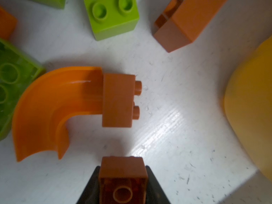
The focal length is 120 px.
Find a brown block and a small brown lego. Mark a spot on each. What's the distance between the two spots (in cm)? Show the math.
Brown block: pixel (118, 100), depth ≈ 7.3 cm
Small brown lego: pixel (123, 170), depth ≈ 8.1 cm
Offset across the image ≈ 4.4 cm
Depth offset = 8.1 - 7.3 = 0.8 cm
Straight-line distance = √(offset across the image² + depth offset²) = √(4.4² + 0.8²) = 4.5 cm
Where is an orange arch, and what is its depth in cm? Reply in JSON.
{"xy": [45, 110], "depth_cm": 9.0}
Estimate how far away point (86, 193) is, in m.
0.068
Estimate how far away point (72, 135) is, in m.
0.107
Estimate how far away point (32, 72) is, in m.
0.086
